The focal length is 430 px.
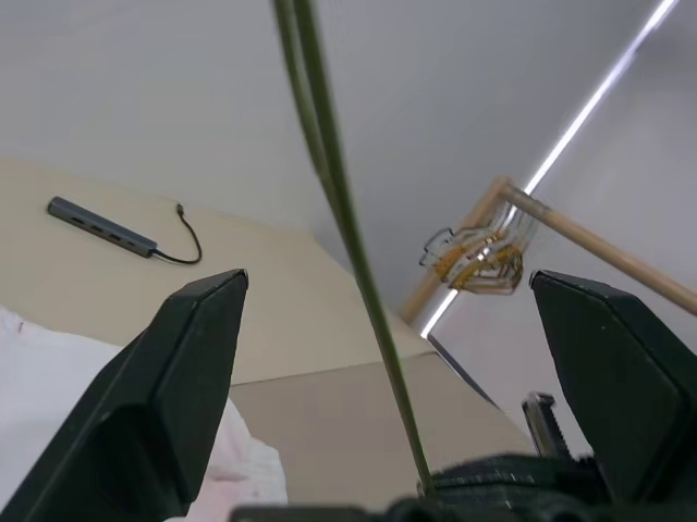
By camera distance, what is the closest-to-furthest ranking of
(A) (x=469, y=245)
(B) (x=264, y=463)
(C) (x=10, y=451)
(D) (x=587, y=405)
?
(D) (x=587, y=405) < (C) (x=10, y=451) < (B) (x=264, y=463) < (A) (x=469, y=245)

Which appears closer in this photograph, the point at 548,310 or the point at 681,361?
the point at 681,361

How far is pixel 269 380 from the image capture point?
43.9 centimetres

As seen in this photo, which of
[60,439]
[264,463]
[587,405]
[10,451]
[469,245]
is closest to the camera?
[60,439]

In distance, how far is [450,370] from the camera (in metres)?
0.80

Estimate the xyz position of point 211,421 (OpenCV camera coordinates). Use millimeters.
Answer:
(-26, 30, 80)

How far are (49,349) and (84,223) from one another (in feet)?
0.73

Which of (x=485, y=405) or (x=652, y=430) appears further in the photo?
(x=485, y=405)

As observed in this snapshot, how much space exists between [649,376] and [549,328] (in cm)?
3.4

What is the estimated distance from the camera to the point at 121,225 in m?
0.55

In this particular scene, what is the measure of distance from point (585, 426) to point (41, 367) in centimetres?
32.0

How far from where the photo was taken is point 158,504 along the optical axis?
0.07 metres

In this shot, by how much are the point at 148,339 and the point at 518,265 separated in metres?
0.82

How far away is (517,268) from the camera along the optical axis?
0.82 metres

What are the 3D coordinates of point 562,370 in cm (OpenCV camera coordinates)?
(4.7, 2.4, 9.4)

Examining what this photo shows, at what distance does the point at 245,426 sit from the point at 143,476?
31.2cm

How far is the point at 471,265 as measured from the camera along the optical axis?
699mm

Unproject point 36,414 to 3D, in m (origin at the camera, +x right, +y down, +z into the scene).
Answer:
(-0.182, 0.089, 0.247)

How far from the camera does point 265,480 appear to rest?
31.3 centimetres

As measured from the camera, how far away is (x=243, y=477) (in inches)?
11.95

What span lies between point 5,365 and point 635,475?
0.33 metres

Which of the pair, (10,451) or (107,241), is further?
(107,241)

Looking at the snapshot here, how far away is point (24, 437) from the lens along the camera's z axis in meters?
0.23
